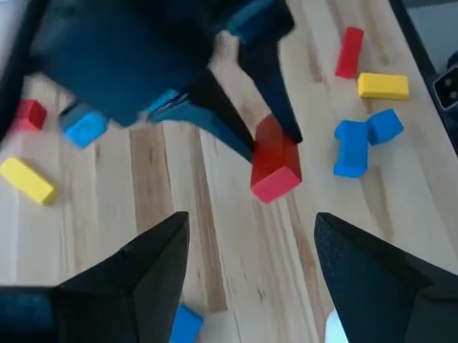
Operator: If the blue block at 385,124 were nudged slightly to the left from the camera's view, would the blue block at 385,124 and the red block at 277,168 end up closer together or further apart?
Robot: closer together
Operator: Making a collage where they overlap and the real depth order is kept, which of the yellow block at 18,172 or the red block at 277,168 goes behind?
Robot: the yellow block
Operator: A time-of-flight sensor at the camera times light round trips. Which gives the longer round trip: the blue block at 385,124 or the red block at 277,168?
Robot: the blue block
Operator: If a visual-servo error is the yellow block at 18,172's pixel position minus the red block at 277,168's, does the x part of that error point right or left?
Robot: left
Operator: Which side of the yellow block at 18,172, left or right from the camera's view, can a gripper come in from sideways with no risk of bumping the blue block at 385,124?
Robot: left
